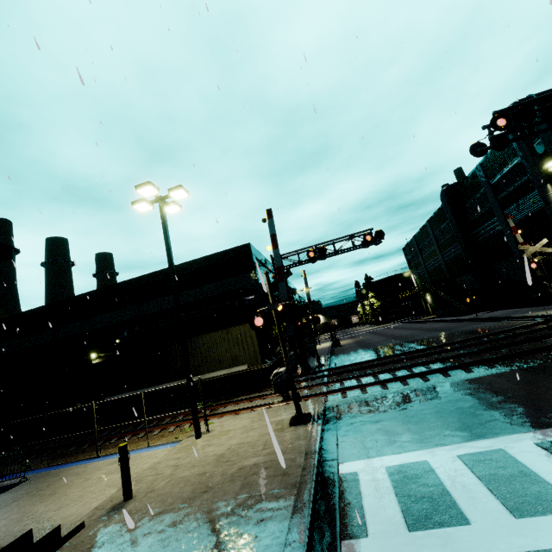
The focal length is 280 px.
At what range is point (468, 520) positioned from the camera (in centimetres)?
386

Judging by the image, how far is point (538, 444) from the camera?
205 inches

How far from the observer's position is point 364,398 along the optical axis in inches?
418

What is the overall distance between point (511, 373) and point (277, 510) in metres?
9.49

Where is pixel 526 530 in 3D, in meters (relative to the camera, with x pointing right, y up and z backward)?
(3.17, -3.22, -3.50)

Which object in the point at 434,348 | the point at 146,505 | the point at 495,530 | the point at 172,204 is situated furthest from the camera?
the point at 434,348

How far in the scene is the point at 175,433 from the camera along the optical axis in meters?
12.0

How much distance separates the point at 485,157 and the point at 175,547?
3543cm

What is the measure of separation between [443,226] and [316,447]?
41.3 m

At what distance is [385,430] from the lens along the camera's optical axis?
24.5 feet

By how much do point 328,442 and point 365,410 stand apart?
8.42 ft

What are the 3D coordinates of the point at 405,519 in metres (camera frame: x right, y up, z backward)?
(1.95, -3.67, -4.15)

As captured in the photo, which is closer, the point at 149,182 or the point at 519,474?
the point at 519,474

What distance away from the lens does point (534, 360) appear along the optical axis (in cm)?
1007

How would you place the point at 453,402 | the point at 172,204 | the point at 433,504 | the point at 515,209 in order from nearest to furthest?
1. the point at 433,504
2. the point at 453,402
3. the point at 172,204
4. the point at 515,209

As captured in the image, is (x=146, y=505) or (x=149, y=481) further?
(x=149, y=481)

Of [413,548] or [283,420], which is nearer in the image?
[413,548]

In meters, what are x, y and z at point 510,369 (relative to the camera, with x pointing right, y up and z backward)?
(8.37, -3.35, -9.87)

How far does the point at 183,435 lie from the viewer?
1144 centimetres

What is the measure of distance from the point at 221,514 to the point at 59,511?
522 centimetres

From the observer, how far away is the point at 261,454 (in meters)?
7.16

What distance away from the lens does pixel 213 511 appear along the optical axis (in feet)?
16.8

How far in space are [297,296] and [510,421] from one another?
45.5 metres
